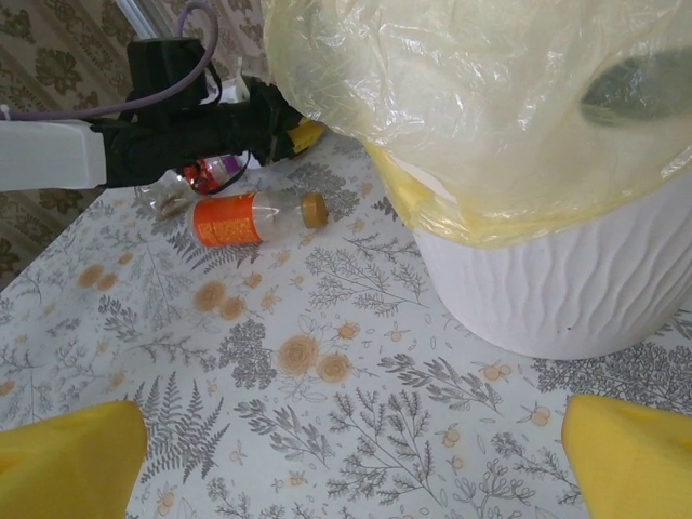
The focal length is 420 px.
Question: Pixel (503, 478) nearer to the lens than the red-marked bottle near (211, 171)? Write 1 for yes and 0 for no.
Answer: 1

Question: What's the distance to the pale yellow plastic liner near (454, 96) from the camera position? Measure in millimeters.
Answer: 134mm

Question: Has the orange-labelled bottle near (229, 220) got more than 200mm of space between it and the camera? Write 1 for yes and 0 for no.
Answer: 1

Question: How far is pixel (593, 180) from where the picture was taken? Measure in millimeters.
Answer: 158mm

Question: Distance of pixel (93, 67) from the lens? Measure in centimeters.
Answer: 70.6cm

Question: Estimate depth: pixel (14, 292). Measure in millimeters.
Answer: 614mm

